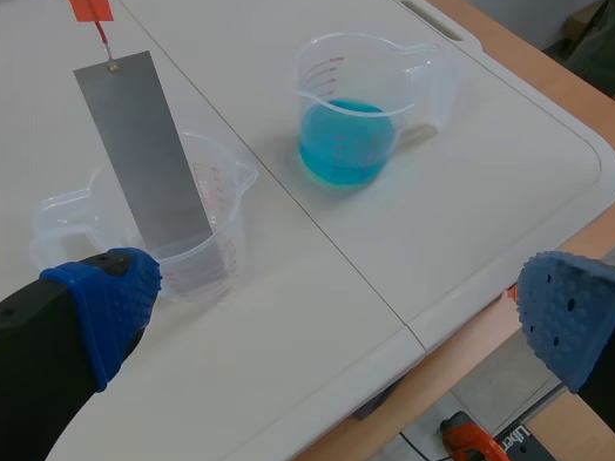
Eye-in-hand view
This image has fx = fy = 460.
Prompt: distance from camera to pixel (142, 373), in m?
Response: 0.294 m

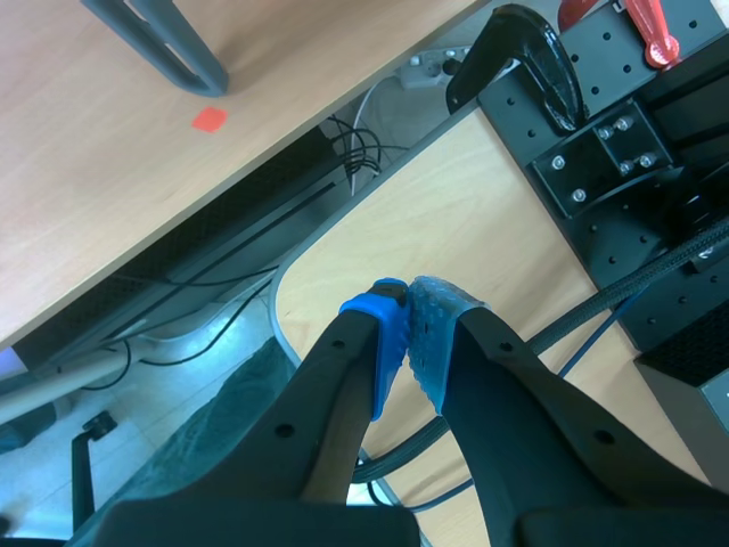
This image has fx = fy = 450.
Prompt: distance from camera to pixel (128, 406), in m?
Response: 1.160 m

